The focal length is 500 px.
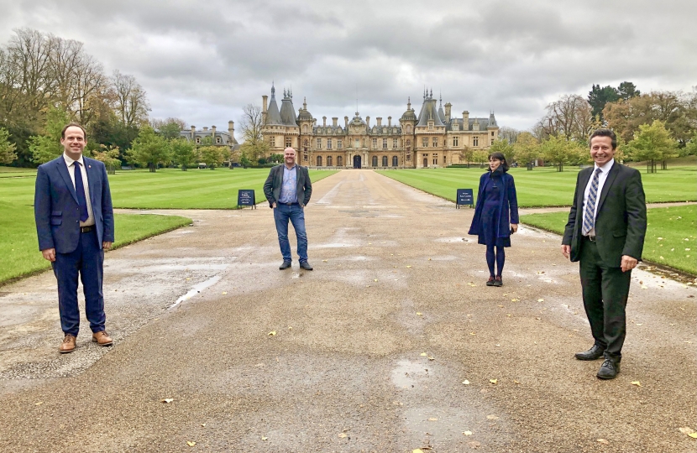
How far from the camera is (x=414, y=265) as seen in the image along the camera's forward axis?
9.41m

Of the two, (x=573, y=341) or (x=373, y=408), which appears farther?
(x=573, y=341)

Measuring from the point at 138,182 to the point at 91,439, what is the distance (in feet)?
132

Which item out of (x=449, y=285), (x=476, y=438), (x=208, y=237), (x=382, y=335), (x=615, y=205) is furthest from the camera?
(x=208, y=237)

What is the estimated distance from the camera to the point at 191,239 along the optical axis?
13.0 meters

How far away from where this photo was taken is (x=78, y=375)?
4496 millimetres

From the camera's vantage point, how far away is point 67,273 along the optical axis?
5164mm

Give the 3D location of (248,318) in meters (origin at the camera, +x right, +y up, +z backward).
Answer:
(-1.22, -1.13, -6.20)

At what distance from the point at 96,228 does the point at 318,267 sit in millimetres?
4657

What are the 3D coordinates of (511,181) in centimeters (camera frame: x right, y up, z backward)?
(249, 68, -767)

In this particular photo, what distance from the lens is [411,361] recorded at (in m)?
4.80

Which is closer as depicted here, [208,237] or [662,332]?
[662,332]

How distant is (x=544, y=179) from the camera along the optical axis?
145ft

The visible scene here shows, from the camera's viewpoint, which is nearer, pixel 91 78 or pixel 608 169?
pixel 608 169

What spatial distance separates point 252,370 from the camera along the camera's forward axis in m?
4.59

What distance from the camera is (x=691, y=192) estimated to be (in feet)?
82.7

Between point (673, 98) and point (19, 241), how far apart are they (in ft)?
304

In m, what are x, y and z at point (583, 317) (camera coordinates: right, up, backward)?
(2.88, -1.12, -6.19)

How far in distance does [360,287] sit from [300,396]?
12.5 ft

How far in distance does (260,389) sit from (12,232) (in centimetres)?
1184

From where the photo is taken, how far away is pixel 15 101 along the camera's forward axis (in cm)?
5741

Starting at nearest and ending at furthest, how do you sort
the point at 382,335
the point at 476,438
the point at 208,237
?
the point at 476,438 < the point at 382,335 < the point at 208,237

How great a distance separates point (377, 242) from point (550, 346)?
7.31m
